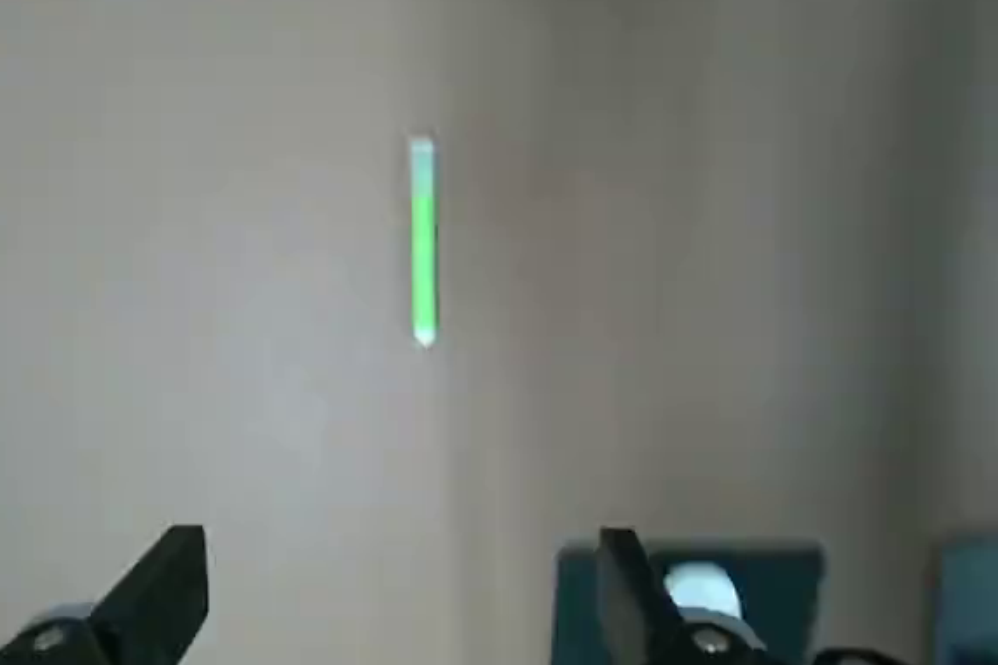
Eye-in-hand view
### How far are the gripper fingertips from the pen?
A) 44 cm B) 31 cm
B

